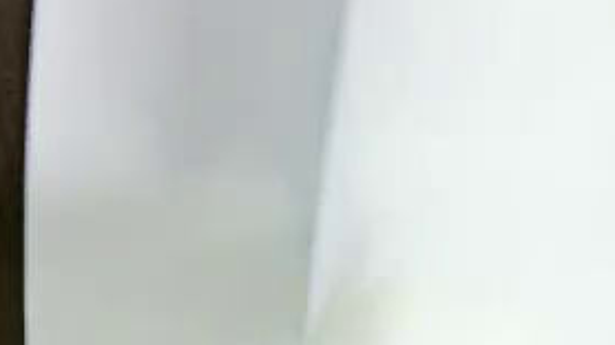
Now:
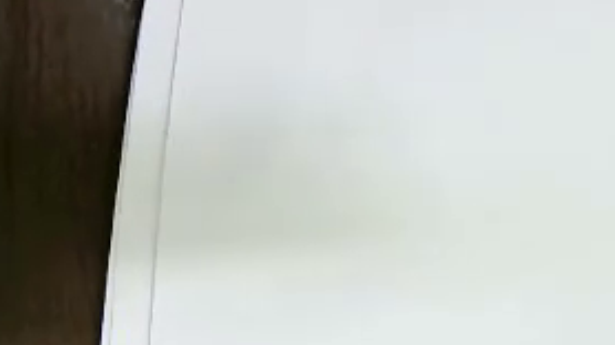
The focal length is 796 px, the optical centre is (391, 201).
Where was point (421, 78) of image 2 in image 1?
[359, 115]
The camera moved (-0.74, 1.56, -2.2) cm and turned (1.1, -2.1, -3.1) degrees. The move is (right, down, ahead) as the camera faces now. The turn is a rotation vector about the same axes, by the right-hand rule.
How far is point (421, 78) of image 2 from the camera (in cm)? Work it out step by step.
Match in image 1: (359, 115)
Lens distortion: small
With the camera's turn undone = (359, 115) rotated by (-1.1, 2.1, 3.1) degrees = (392, 130)
Shift in y = 130 − 78 = 52 px
Pixels from centre = 130 − 201 = -71 px
Depth = (focal length × move down − pixels from centre × move ahead) / shift = (796 × 1.56 − (-71) × (-2.2)) / 52 = (1241.76 − 156.2) / 52 = 1085.56 / 52 = 20.9 cm
